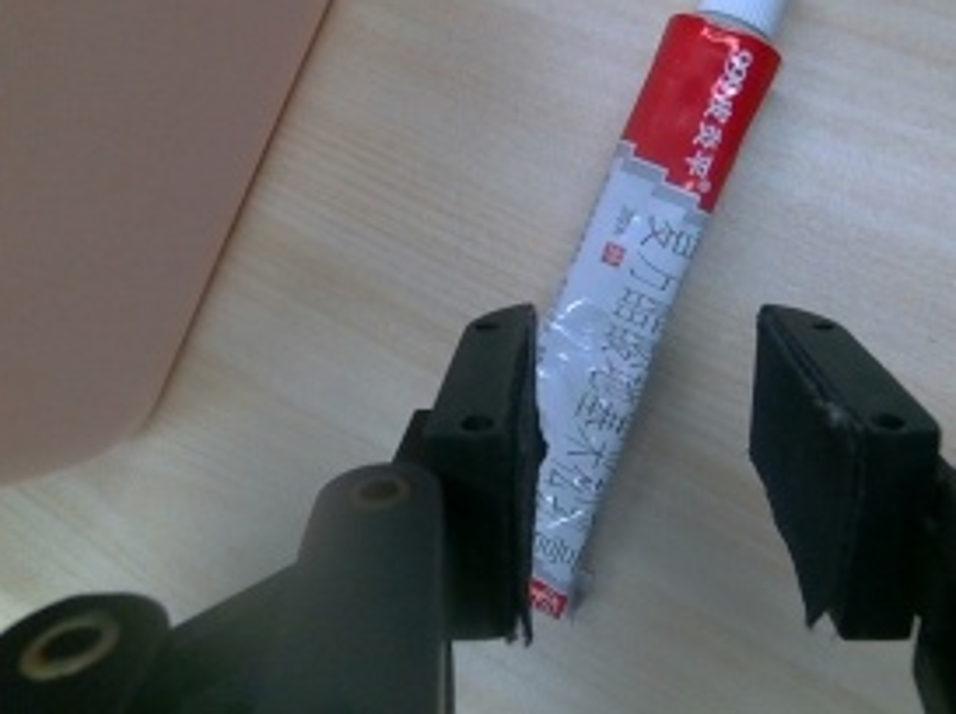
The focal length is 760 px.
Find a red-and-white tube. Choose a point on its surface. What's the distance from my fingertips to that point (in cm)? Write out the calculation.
Where the fingertips would meet: pixel (639, 379), depth: about 11.2 cm
Red-and-white tube: pixel (719, 61), depth: about 12.5 cm
Forward = object depth - fingertip depth = 12.5 - 11.2 = 1.3 cm
Right of the fingertips: about 1.4 cm
Down from the fingertips: about -5.2 cm
Straight-line distance = sqrt(forward^2 + right^2 + down^2) = sqrt(1.3^2 + 1.4^2 + (-5.2)^2) = 5.5 cm
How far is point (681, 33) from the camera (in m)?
0.128
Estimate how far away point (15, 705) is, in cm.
5.0
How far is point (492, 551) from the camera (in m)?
0.076
